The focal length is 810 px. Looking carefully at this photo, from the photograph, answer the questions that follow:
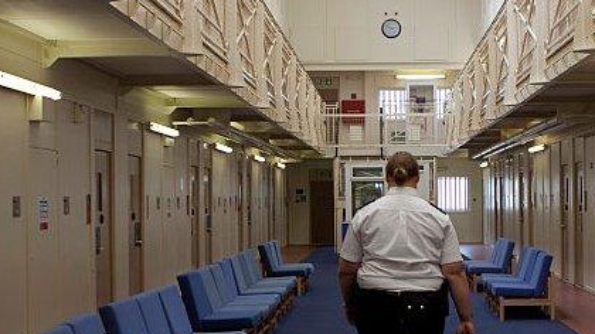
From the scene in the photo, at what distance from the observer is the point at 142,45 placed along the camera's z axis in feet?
21.9

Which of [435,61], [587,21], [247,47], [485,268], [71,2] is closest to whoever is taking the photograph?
[71,2]

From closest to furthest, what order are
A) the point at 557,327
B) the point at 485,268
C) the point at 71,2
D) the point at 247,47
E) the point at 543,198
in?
the point at 71,2
the point at 557,327
the point at 247,47
the point at 485,268
the point at 543,198

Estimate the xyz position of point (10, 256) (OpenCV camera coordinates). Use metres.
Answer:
(-2.13, 0.69, 6.26)

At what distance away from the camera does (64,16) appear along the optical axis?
19.0 feet

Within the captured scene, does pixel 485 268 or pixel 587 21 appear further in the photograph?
pixel 485 268

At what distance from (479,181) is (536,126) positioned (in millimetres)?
14001

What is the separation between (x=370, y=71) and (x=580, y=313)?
53.1 feet

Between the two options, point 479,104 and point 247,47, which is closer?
point 247,47

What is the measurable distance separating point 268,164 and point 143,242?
39.7 feet

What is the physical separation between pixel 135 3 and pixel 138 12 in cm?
6

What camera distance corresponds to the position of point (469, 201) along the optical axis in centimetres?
2632

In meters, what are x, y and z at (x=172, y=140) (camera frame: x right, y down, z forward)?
(-1.66, -0.33, 11.18)

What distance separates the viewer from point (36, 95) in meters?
6.73

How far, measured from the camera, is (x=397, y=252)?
373 centimetres

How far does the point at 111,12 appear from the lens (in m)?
5.38

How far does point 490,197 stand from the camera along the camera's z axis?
24.0m

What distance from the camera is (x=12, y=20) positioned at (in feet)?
20.1

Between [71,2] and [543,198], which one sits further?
[543,198]

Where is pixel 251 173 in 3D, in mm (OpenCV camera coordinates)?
(-1008, 168, 18538)

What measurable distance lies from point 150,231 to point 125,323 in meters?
4.80

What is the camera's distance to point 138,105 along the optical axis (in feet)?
31.1

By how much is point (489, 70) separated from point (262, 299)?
5778 millimetres
